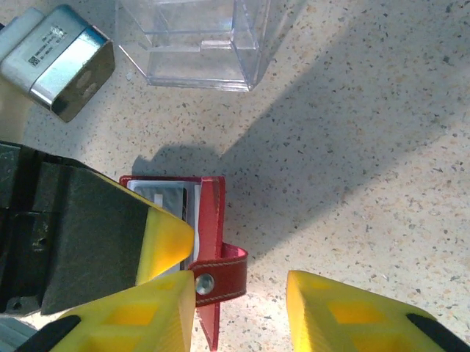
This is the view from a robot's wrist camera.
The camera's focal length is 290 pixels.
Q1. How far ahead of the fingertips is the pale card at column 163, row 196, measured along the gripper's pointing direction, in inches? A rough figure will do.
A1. 6

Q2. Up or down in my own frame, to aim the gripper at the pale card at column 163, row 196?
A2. down

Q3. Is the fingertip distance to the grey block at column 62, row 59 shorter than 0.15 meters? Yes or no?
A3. Yes

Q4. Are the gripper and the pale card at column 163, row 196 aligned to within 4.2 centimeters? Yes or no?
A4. No

